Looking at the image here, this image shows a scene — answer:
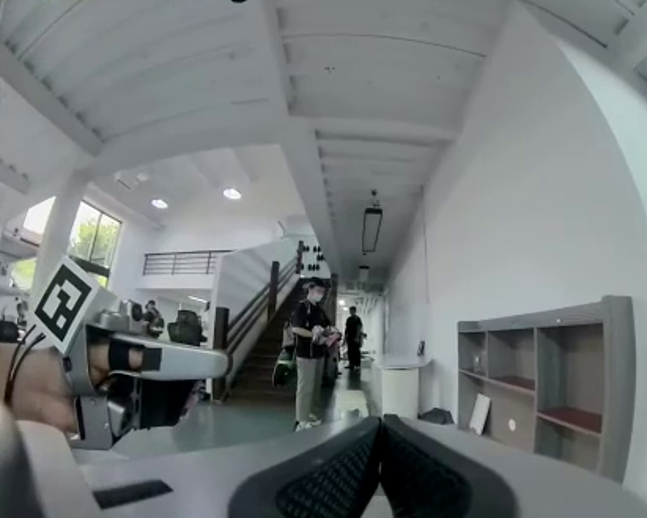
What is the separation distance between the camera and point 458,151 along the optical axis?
1536 millimetres

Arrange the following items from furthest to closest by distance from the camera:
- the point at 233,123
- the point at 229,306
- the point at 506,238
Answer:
the point at 229,306 > the point at 233,123 > the point at 506,238

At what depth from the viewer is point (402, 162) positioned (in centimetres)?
226.3

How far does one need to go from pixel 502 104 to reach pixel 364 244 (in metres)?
2.609

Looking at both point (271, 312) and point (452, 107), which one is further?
point (271, 312)

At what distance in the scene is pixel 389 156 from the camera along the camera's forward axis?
2.218 meters

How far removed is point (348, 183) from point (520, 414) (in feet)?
8.578

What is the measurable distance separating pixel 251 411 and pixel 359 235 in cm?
296.4

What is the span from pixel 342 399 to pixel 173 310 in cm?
746.8

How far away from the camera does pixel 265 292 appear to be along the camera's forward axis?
514.3 centimetres

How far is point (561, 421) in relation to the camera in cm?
33.2

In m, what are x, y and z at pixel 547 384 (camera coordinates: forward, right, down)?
(0.447, 0.667, 0.372)

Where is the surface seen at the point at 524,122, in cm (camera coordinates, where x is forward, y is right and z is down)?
(75.5, 82.6, -65.9)

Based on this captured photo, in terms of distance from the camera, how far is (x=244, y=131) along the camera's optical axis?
6.026ft

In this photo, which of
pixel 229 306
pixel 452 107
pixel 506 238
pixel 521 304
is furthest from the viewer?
pixel 229 306

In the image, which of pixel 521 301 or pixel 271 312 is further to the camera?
pixel 271 312

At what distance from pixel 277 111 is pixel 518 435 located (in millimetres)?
2346

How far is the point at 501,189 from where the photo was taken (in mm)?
965

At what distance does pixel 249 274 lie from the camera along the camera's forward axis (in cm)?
453.9

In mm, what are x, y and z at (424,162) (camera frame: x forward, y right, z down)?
(2189, 952, -993)

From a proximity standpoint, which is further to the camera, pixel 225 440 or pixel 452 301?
pixel 225 440

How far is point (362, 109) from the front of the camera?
1628 millimetres

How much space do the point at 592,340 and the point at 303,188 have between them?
2.579 metres
